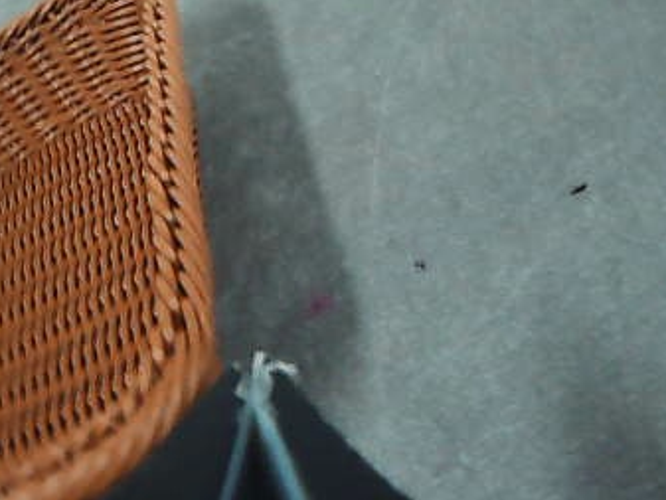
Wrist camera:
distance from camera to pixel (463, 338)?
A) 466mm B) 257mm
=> B) 257mm
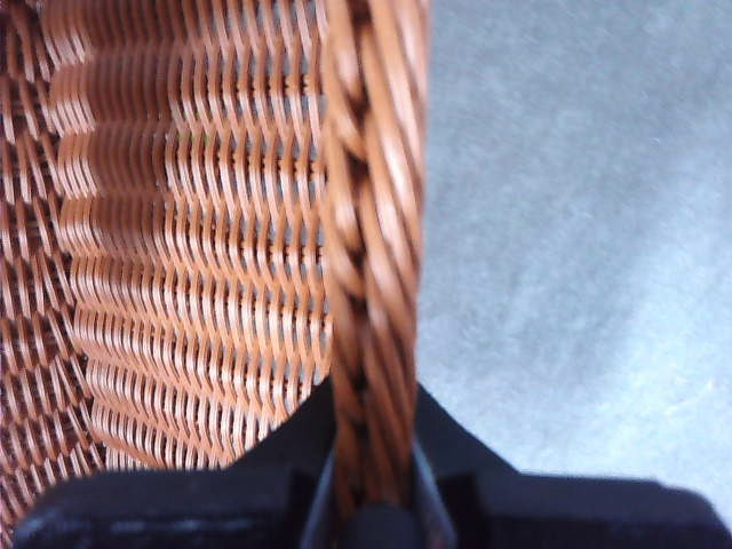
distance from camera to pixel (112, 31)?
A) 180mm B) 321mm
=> A) 180mm
